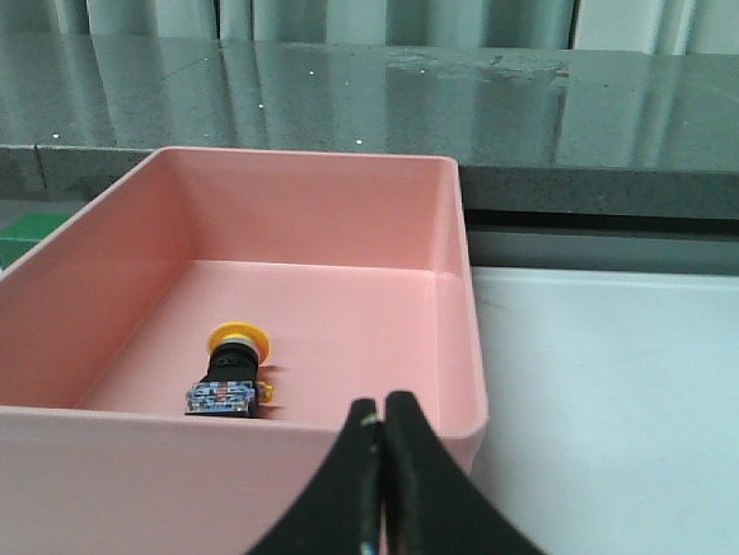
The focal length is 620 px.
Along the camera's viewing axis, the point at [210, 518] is 25.8 cm out.
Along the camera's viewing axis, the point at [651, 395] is 39.2 cm out.
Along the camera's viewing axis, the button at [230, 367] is 37.0 cm out.
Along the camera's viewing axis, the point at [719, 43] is 93.8 cm out.
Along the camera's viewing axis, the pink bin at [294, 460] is 23.6 cm out.
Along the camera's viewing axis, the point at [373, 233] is 52.3 cm out.
